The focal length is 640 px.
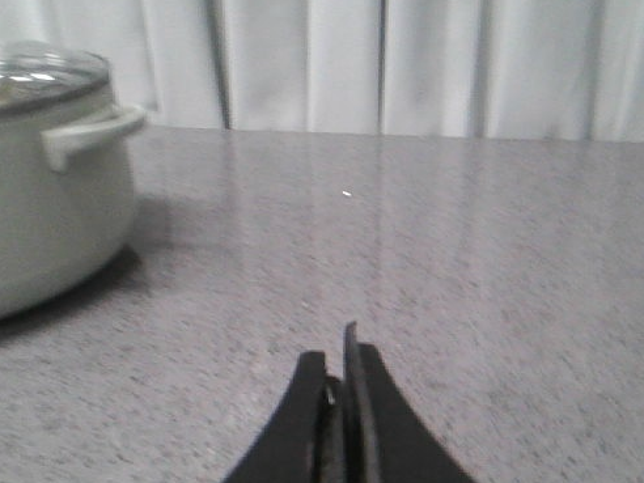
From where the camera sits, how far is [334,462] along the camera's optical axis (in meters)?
0.095

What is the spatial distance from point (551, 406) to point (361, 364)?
25.9 cm

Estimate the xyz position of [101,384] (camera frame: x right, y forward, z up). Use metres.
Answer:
(-0.120, 0.358, -0.078)

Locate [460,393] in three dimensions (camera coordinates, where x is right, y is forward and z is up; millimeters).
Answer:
(73, 343, -80)

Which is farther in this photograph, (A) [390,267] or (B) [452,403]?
(A) [390,267]

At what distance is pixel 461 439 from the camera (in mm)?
313

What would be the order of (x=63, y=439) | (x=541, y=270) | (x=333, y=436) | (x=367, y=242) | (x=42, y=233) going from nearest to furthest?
1. (x=333, y=436)
2. (x=63, y=439)
3. (x=42, y=233)
4. (x=541, y=270)
5. (x=367, y=242)

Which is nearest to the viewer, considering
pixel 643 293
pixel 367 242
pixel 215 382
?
pixel 215 382

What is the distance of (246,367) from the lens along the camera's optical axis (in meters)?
0.368

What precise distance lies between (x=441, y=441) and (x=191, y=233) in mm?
296

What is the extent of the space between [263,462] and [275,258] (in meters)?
0.413

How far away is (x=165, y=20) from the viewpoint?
0.761 m

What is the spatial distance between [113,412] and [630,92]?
63.0 cm

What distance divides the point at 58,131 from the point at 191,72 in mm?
436

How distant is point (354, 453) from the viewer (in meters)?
0.092

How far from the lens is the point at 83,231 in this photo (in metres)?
0.415

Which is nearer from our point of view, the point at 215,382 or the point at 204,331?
the point at 215,382

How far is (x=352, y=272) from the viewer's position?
466 mm

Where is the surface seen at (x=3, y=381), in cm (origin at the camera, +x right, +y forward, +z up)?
(-17.6, 36.3, -7.7)

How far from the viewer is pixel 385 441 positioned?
0.271ft

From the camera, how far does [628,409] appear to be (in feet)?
1.077

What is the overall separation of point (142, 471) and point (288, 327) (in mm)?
130

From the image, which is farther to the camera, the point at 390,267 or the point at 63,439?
the point at 390,267
